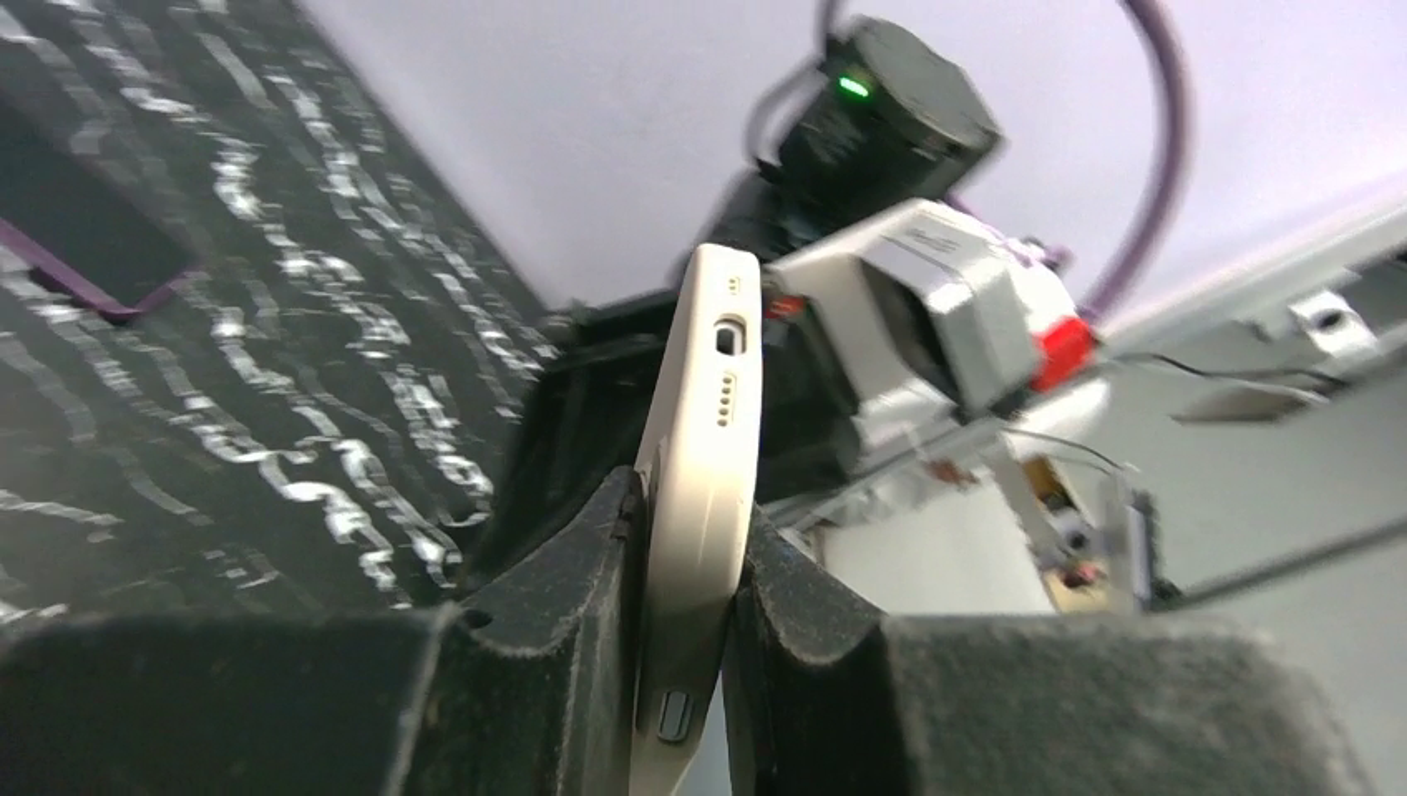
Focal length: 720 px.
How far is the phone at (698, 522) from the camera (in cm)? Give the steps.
Physical span ≈ 1.2 cm
Edges: (651, 517), (747, 528)
Apparent span = √((747 − 651)² + (528 − 517)²) = 97 px
Distance from the camera = focal length × physical span / apparent span = 720 × 1.2 / 97 = 8.9 cm
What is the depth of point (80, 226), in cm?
35.0
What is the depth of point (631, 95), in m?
0.68
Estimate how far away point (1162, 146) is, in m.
0.65
